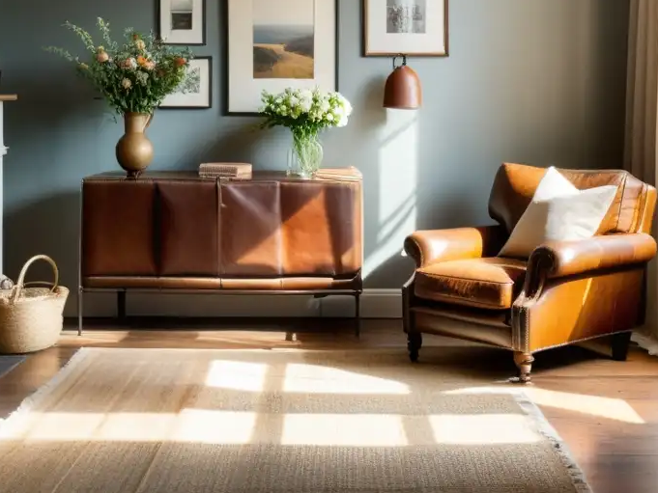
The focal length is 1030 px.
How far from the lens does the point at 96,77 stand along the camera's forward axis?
18.7 feet

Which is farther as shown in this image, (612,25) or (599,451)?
(612,25)

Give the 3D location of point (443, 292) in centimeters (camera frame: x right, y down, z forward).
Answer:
(53, 21, 478)

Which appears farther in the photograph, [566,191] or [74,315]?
[74,315]

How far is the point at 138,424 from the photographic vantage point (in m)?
3.99

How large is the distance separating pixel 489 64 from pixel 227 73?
1.49m

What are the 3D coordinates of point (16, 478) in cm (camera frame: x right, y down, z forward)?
(-100, 74, 339)

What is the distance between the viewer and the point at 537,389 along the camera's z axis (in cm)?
451

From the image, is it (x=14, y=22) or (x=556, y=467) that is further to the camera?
(x=14, y=22)

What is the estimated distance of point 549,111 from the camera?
5.85m

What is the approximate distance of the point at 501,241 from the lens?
17.5 ft

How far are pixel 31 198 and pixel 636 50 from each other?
11.5 ft

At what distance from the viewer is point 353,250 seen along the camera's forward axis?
17.7 feet

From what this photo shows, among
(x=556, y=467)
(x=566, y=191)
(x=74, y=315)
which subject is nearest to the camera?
(x=556, y=467)

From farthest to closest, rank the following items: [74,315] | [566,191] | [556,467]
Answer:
1. [74,315]
2. [566,191]
3. [556,467]

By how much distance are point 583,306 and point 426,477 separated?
169 cm

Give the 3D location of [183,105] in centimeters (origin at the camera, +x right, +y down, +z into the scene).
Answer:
(-83, -81, 589)

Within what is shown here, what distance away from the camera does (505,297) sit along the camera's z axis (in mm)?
4574

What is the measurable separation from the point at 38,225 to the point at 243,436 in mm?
2667

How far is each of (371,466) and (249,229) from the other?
214 cm

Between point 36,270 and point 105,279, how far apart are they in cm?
82

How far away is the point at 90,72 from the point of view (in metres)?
5.78

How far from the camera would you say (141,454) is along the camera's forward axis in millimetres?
3625
